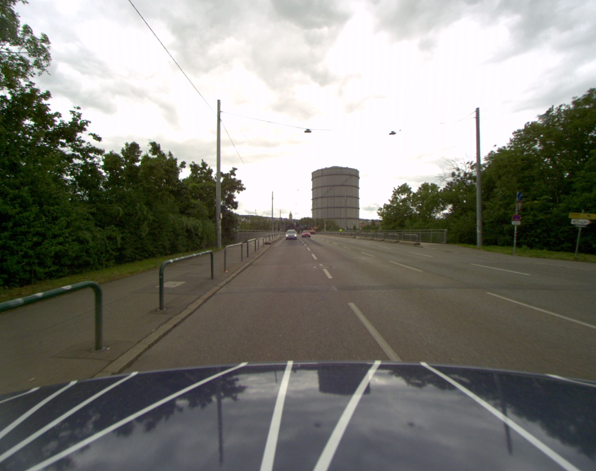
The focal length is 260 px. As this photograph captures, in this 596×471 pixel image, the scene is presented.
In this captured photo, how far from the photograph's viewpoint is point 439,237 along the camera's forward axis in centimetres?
2511

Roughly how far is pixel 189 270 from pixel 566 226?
82.1ft

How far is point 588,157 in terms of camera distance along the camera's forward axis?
2094 centimetres

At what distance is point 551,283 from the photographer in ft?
25.9

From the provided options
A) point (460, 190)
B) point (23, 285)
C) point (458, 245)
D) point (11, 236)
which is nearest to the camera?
point (11, 236)

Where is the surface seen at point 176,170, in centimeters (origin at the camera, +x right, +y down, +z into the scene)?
(-692, -371, 1452)

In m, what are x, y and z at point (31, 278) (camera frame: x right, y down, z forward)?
(-7.09, 1.14, 6.70)

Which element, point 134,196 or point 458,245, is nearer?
point 134,196

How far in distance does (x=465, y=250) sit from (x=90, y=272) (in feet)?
74.2

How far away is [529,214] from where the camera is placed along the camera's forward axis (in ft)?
66.8

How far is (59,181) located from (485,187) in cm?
3048

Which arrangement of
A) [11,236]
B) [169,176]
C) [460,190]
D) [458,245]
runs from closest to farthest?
[11,236] < [169,176] < [458,245] < [460,190]

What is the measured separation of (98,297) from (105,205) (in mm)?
5103

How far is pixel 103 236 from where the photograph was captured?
8501 millimetres

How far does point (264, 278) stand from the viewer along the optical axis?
8867 millimetres

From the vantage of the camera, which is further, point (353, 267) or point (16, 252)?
point (353, 267)

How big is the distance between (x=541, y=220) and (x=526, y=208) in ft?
4.30

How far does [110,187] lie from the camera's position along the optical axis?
9936 millimetres

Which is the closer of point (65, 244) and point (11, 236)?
point (11, 236)

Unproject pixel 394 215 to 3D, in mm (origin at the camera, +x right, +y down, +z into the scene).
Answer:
(15277, -3266, 41833)

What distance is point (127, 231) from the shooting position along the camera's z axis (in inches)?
390

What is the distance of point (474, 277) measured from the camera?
8.93 meters

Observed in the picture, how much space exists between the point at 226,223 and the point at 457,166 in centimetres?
2585
